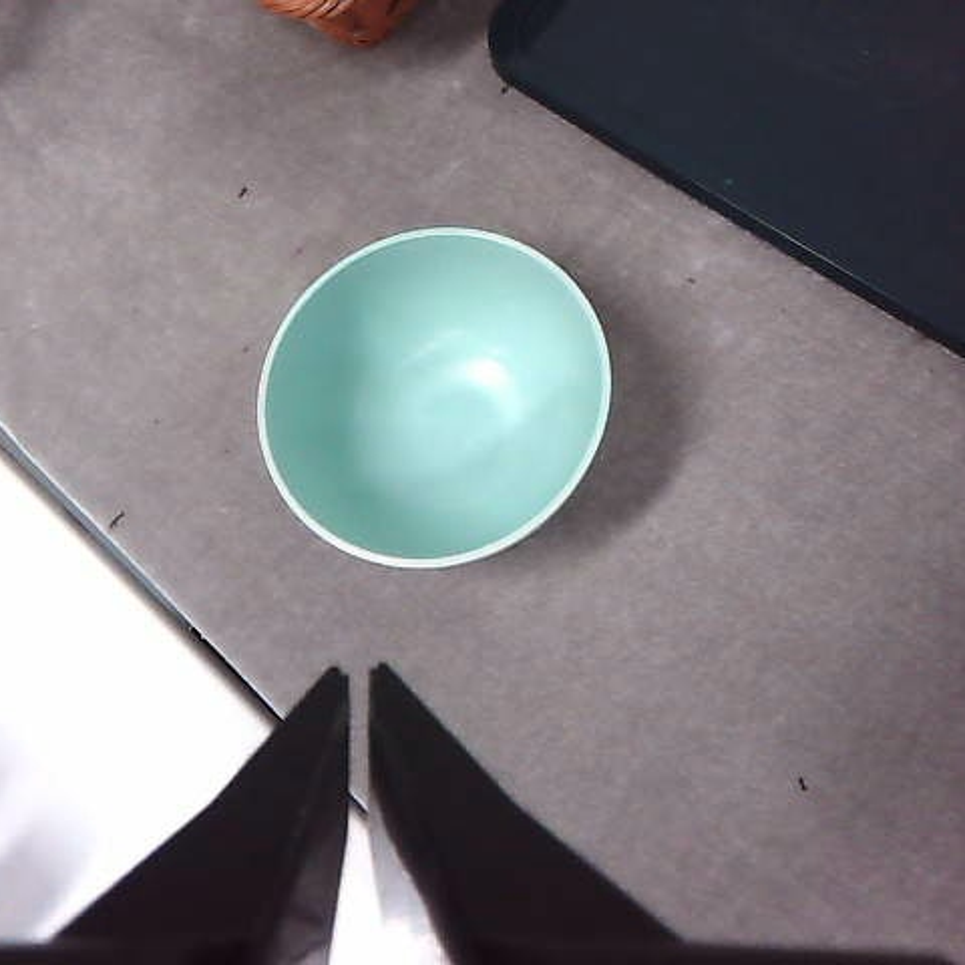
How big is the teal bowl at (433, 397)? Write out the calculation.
Actual size ≈ 12.3 cm
Edges: (355, 553), (511, 240)
Size in pixels = √((511 - 355)² + (553 - 240)²) = 350 px
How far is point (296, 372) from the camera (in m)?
0.339
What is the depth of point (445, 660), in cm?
33.4
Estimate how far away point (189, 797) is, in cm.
34.5
